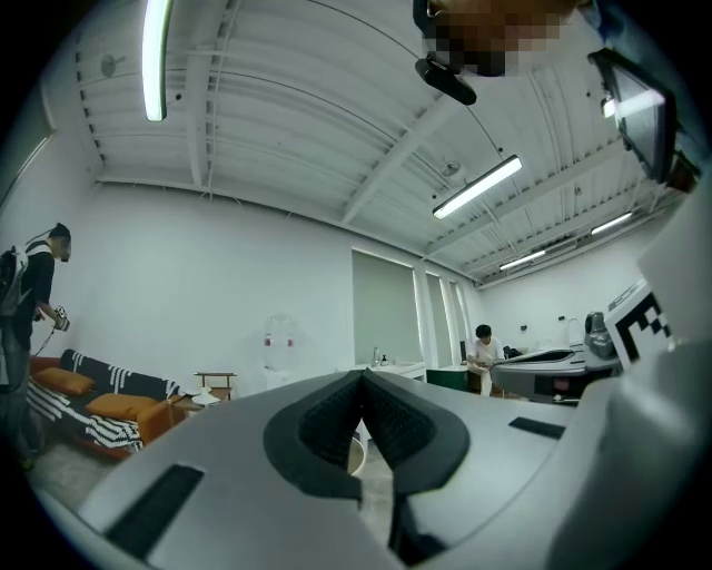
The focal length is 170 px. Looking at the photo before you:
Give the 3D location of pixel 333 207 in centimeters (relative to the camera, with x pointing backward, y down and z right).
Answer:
(-234.5, -115.5, -40.4)

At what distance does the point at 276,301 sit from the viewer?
173.9cm

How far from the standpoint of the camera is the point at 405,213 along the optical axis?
2.475 metres

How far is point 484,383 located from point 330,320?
2462 mm

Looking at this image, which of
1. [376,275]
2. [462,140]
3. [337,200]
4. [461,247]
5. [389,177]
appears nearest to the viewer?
[462,140]

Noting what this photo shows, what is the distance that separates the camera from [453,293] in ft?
13.766

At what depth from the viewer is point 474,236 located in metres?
3.003

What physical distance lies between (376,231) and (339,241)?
0.654m

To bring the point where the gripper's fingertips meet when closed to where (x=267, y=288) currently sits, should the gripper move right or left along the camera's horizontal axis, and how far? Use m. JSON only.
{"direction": "left", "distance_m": 1.033}

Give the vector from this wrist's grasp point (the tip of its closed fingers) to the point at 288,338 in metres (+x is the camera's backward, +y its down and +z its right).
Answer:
(-1.254, 0.409, -0.631)

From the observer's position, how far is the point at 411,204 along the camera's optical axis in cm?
228.4

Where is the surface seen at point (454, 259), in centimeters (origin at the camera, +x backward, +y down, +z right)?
(-396.0, -65.8, 238.7)

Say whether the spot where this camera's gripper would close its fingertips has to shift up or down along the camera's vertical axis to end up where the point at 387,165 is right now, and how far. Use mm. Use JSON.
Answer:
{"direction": "up", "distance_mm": 1304}

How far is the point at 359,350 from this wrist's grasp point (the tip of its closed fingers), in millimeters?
2201

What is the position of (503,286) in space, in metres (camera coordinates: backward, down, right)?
(-4.369, 0.028, 4.460)

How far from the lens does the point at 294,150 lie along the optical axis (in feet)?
4.805

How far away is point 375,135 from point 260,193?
153.6cm

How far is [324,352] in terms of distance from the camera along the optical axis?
1.834 meters

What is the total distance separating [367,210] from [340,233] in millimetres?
532

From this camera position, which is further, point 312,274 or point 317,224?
point 317,224

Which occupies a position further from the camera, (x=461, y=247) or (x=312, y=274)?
(x=461, y=247)

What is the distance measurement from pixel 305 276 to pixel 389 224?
165.1cm

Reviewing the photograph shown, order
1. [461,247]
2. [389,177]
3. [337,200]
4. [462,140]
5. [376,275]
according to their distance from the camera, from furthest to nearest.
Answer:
[461,247]
[376,275]
[337,200]
[389,177]
[462,140]

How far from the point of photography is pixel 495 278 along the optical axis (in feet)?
14.823

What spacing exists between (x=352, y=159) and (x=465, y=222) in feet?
7.193

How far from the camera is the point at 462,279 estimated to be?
4454mm

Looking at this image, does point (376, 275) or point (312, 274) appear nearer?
point (312, 274)
